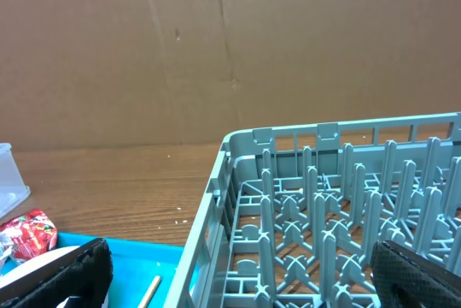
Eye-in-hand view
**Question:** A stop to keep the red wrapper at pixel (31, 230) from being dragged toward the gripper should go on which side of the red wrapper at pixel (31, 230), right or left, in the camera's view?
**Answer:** right

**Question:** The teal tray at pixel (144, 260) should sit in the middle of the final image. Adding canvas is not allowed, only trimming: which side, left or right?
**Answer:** right

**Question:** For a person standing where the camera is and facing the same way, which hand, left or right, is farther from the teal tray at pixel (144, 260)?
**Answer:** right

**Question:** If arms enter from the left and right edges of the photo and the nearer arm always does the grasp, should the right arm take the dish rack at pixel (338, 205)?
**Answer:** yes

